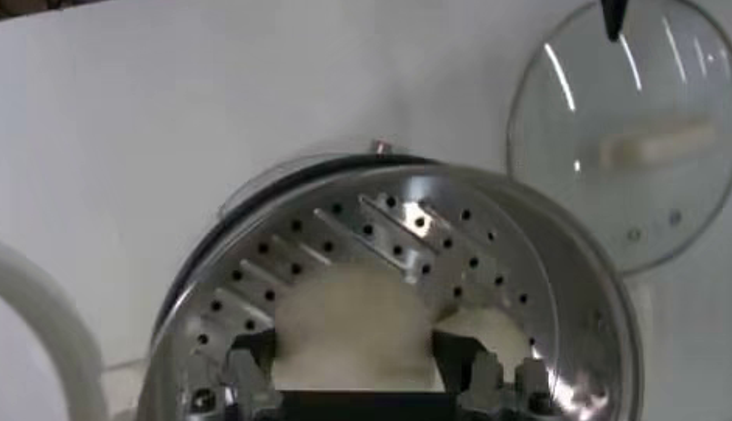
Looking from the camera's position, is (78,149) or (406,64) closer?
(78,149)

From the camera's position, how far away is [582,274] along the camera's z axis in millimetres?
308

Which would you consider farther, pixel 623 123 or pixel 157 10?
pixel 623 123

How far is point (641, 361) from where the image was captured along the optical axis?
315mm

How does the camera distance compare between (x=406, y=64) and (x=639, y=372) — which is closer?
(x=639, y=372)

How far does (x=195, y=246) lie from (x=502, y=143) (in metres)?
0.305

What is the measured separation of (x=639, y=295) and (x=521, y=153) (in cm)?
22.1

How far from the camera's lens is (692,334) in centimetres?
60.5

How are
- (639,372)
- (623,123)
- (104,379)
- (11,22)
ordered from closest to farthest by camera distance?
(639,372) → (11,22) → (104,379) → (623,123)

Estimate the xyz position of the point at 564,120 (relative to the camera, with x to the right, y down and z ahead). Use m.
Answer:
(0.195, -0.088, 0.518)

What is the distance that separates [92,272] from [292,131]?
0.209 metres

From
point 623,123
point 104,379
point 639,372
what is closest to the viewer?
point 639,372

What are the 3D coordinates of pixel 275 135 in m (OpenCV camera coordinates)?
(-0.079, -0.065, 0.441)

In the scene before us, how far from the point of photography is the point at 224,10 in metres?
0.417

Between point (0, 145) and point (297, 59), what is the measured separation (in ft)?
0.814

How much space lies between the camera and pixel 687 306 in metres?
0.596

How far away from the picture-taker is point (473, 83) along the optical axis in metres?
0.487

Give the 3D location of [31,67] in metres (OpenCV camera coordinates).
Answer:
(-0.261, -0.112, 0.380)

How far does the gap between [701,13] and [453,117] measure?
29.0 cm

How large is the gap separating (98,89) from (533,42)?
1.288 ft

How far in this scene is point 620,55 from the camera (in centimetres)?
52.5

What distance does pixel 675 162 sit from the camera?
0.559 metres

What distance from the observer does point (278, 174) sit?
44.6 cm
